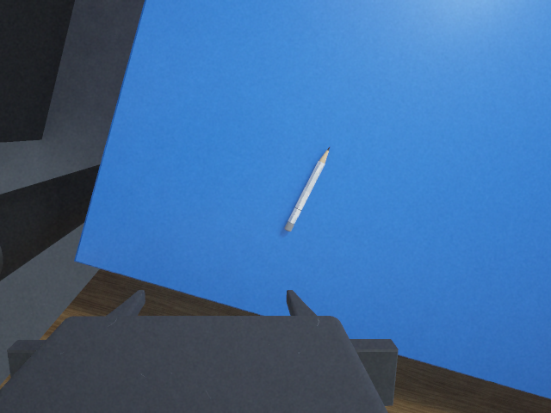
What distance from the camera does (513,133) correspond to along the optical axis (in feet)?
1.372

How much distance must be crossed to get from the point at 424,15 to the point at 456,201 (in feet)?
0.638

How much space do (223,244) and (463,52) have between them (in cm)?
31.3

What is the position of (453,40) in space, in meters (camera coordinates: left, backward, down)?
(-0.175, -0.388, -0.166)

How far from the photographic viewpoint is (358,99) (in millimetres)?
386

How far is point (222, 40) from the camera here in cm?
35.4

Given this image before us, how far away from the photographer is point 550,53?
406 mm

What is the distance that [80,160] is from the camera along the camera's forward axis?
100.9 centimetres

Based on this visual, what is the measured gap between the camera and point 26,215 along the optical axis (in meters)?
0.407

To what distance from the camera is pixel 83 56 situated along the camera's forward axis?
0.956 metres

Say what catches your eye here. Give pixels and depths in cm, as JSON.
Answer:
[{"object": "pencil", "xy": [306, 192], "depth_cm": 39.0}]

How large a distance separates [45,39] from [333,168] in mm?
839

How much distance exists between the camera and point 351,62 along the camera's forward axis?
1.238ft

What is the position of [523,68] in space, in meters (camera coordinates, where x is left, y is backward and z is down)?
(-0.251, -0.405, -0.141)

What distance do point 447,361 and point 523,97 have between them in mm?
310
